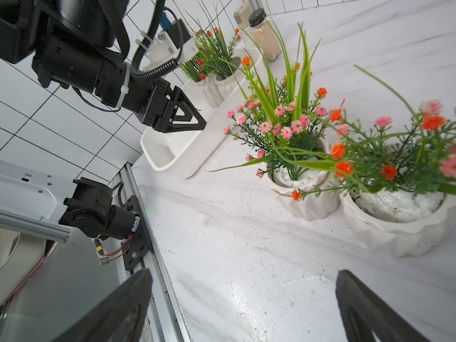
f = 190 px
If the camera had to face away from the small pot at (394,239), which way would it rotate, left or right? left
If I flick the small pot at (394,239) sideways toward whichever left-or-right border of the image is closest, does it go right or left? right
